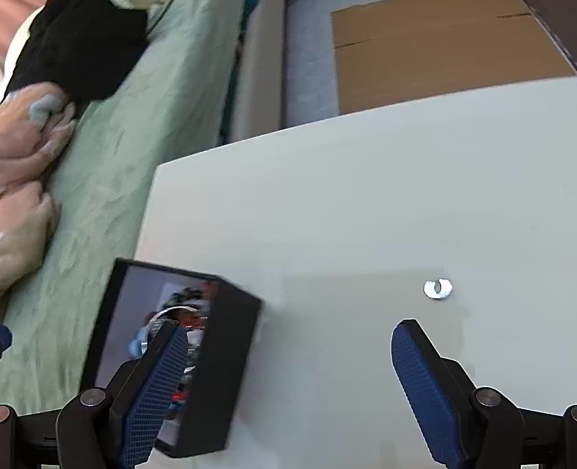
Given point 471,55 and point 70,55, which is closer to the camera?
point 70,55

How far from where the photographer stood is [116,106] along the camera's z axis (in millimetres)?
499

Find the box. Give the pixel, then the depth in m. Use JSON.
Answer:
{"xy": [226, 357], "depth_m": 0.210}

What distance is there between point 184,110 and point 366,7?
0.959 m

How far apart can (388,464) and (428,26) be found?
1.112 meters

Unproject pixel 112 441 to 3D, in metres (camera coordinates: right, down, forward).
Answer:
(-0.038, 0.045, 0.061)

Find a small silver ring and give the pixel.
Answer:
(438, 288)

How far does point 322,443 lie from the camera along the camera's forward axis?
18.9 centimetres

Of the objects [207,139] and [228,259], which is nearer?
[228,259]

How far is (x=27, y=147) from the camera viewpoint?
0.435 metres

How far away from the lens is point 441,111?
0.246m

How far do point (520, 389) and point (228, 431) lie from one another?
0.189 meters

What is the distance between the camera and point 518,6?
770 mm

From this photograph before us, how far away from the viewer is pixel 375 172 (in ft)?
0.825

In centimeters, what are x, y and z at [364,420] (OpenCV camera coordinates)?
(4.5, 11.0, 18.6)

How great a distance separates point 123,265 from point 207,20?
1.691 feet

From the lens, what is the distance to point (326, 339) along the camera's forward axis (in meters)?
0.217

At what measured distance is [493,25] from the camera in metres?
0.784

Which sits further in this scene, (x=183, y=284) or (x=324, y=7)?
(x=324, y=7)
